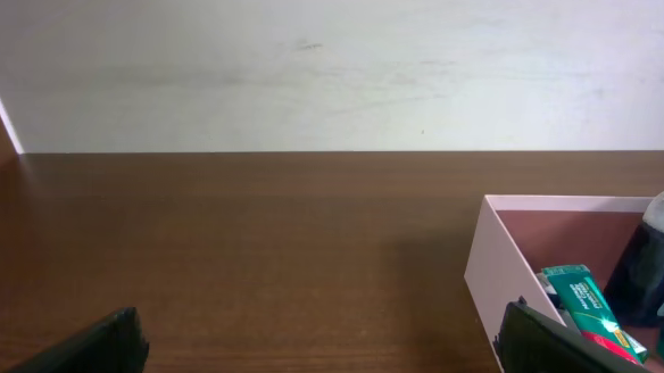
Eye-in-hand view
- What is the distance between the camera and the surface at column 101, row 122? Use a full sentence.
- Relative to the camera, the surface at column 101, row 122 sits at a depth of 60.9 cm.
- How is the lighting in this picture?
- Fairly dim, with soft shadows
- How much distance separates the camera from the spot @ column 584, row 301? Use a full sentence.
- From the viewpoint of this photo, the spot @ column 584, row 301 is 26.0 cm away.
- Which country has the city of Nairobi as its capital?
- Nairobi is the capital of Kenya.
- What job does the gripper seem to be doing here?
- It seems to be putting items into a box or taking them out, though a single photo can't show which.
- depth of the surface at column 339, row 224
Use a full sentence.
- The depth of the surface at column 339, row 224 is 43.2 cm.
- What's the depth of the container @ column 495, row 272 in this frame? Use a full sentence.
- The camera is separated from the container @ column 495, row 272 by 28.5 cm.
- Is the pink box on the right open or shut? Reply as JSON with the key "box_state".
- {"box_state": "open"}
